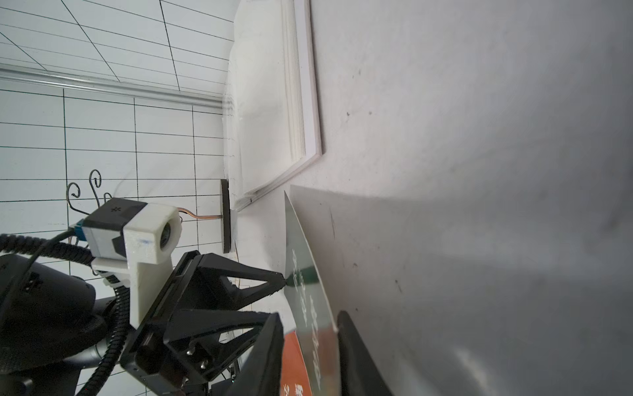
### Depth reading at pixel (390, 148)? Tell me briefly.
Roughly 9.2 centimeters.

### At what distance from the camera does pixel (535, 31) appear? Tell me briefly.
I'd estimate 5.2 centimeters.

### Let me know the depth of pixel (322, 26). Tell me briefly.
It's roughly 13.9 centimeters from the lens.

